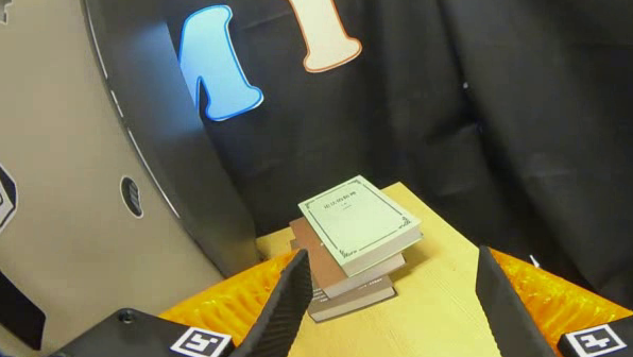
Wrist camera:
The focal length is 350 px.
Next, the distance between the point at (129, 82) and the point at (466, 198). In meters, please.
That's roughly 0.863 m.

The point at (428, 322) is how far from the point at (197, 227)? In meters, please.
approx 0.374 m

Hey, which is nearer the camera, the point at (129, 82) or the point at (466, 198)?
The point at (129, 82) is closest.

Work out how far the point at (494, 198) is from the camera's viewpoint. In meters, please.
That's 0.830 m.

